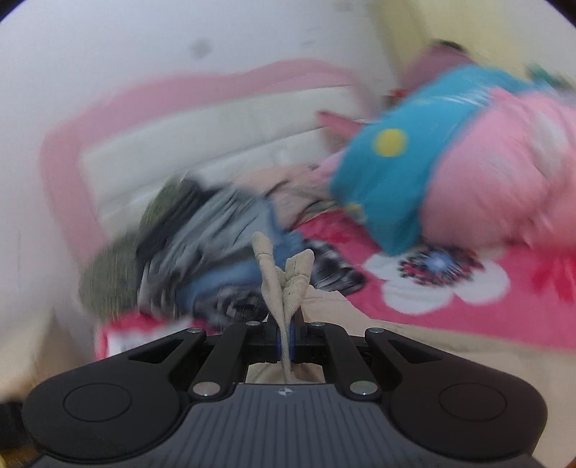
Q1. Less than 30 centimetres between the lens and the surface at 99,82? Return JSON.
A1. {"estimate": false}

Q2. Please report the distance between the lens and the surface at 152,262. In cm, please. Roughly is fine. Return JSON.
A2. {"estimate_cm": 35}

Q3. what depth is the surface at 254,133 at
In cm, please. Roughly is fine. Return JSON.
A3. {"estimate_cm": 90}

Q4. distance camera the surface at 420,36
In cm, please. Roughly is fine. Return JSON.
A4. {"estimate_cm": 133}

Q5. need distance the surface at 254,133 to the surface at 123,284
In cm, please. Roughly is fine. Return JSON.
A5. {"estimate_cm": 68}

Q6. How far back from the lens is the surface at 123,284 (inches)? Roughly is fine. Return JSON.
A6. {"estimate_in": 19}

